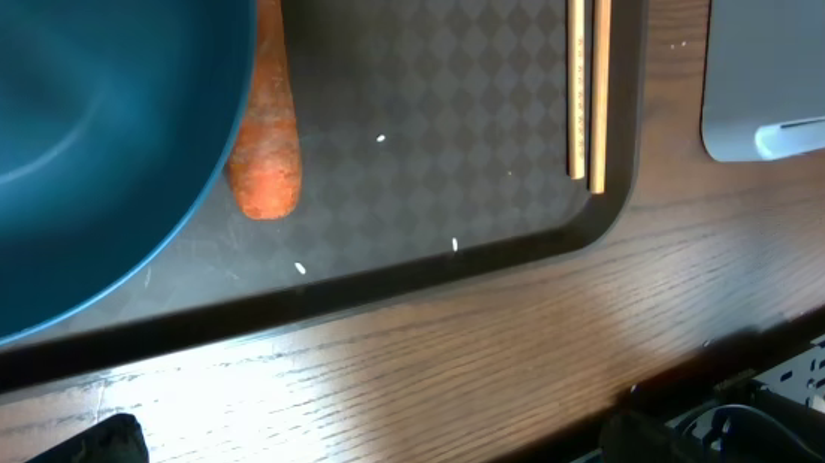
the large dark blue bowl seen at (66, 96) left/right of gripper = left
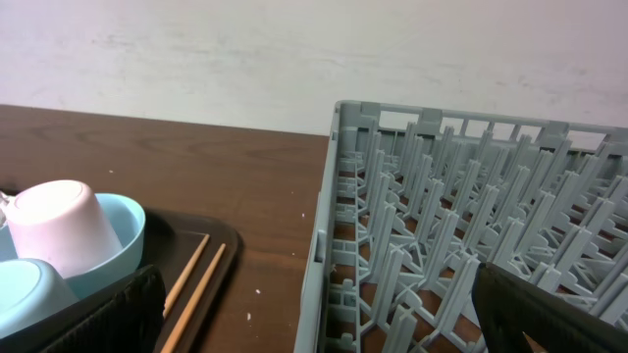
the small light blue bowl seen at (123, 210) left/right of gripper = left
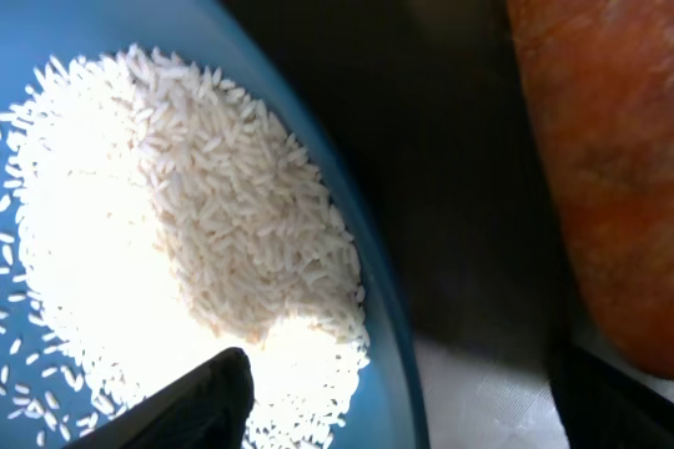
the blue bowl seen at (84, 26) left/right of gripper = left
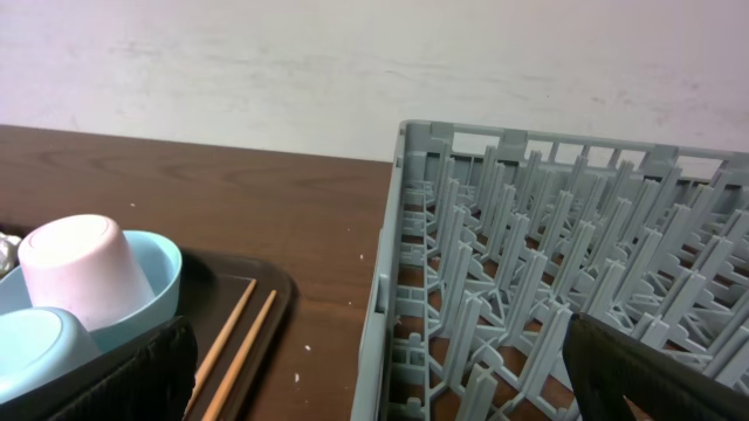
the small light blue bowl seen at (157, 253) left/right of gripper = left
